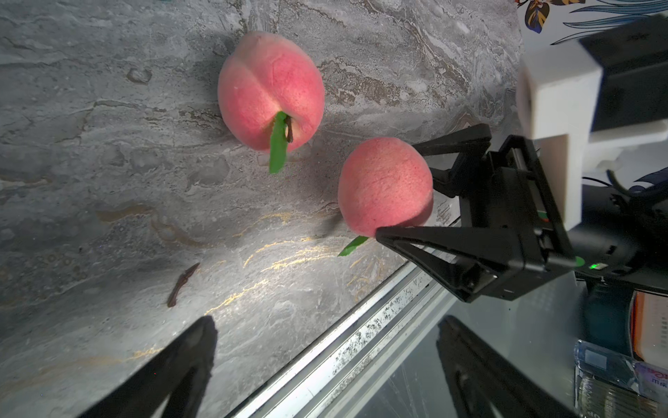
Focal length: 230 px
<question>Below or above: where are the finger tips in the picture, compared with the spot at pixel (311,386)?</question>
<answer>above</answer>
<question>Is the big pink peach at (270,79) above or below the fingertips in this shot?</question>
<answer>above</answer>
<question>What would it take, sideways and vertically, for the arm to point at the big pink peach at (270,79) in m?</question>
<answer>left by 0.036 / up by 0.084</answer>
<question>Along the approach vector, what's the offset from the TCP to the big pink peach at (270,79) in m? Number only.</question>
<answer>0.096</answer>
